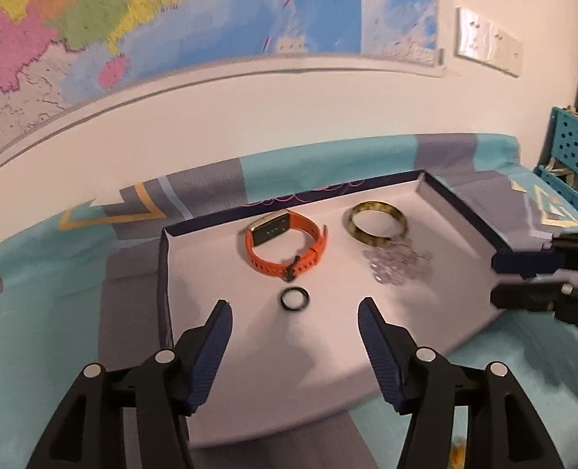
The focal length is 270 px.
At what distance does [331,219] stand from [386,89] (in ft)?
0.65

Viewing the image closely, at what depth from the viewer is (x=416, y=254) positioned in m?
0.22

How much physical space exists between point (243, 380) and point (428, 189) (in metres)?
0.28

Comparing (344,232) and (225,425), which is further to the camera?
(344,232)

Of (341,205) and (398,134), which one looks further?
(398,134)

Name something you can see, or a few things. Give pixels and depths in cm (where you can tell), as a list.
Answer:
- black ring [294,298]
- white tray [456,199]: 24.7 cm

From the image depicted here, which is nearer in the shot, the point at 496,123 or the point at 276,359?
the point at 276,359

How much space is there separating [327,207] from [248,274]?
0.351ft

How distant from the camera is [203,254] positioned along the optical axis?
0.23 m

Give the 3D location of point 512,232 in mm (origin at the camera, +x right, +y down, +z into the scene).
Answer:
(277, -3, 241)

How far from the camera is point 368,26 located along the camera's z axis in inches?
9.12

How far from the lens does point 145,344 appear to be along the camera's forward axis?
6.67 inches

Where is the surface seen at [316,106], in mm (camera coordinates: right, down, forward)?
(32, -151, 285)

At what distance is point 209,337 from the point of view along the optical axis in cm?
8.9

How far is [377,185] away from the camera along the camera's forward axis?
0.28 m

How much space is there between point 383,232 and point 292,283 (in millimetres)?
109

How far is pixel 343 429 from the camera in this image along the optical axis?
0.13 meters

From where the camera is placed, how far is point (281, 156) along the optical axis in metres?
0.30
